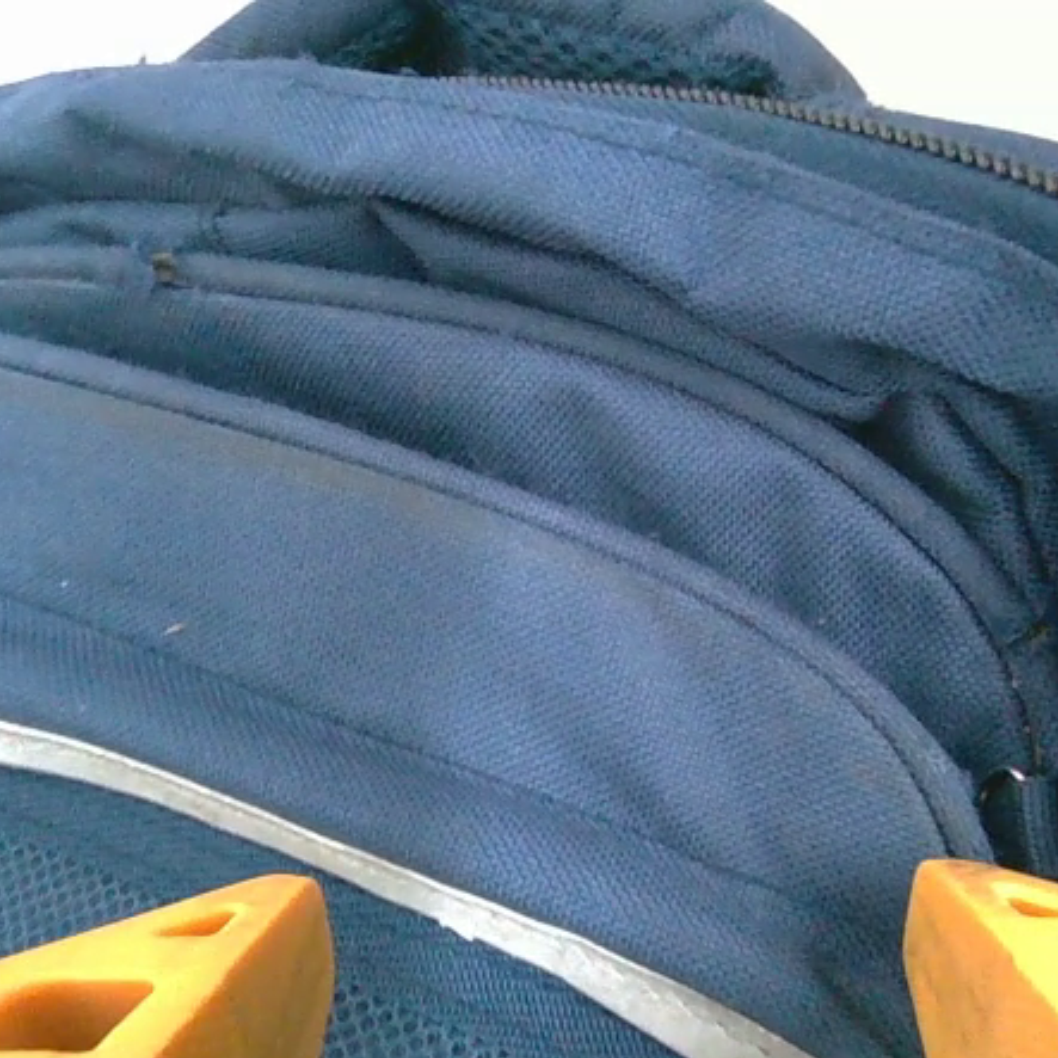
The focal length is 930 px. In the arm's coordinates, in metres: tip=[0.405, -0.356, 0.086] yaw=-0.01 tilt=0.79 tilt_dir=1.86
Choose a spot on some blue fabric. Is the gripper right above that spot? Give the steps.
Blue fabric: pixel (598, 502)
Where the gripper would land: (620, 904)
Offset right in the picture ≈ -0.002 m
Offset up in the picture ≈ 0.045 m
Picture right, in the arm's axes = (cos(yaw), sin(yaw)) = (cos(-0.01), sin(-0.01)) = (1.000, -0.010)
Picture up, in the arm's axes = (-sin(yaw), cos(yaw)) = (0.010, 1.000)
Move = offset right × picture right + offset up × picture up = -0.002 × (1.000, -0.010) + 0.045 × (0.010, 1.000) = (-0.002, 0.045) m
Target = tip + move = (0.405, -0.356) + (-0.002, 0.045) = (0.403, -0.311) m
Distance to move = √((-0.002)² + 0.045²) = 0.045 m
Lined up (within 0.02 m)? 0.045 ≥ 0.02, so no
